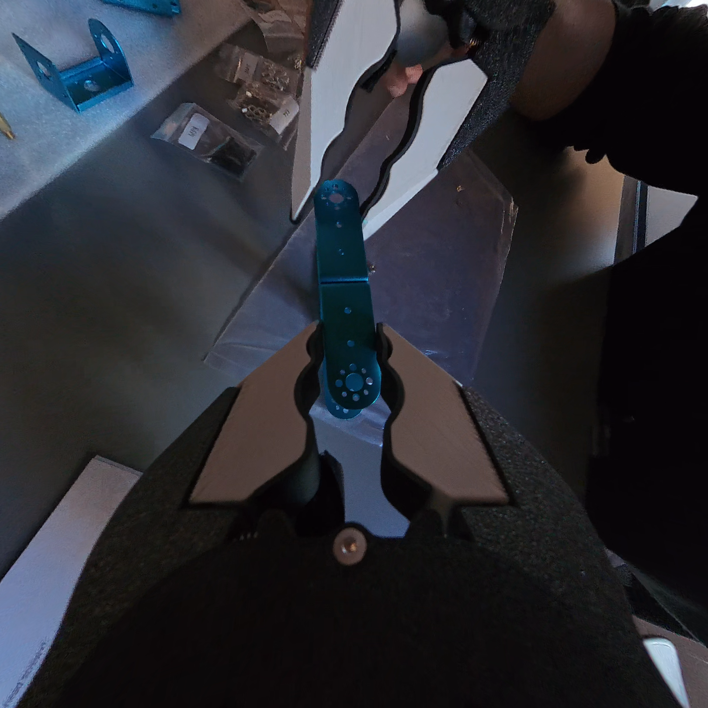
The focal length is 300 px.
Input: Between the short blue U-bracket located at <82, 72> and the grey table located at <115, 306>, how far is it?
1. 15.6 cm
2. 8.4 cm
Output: 1
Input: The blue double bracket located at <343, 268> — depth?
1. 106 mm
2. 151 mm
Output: 2
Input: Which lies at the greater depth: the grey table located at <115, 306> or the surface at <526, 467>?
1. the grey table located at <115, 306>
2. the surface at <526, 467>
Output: 1
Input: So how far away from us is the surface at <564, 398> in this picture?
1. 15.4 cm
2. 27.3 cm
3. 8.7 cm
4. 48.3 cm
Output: 2
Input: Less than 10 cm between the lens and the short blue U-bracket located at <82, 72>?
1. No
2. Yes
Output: 1
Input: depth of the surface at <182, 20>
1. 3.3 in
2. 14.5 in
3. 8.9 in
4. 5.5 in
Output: 3
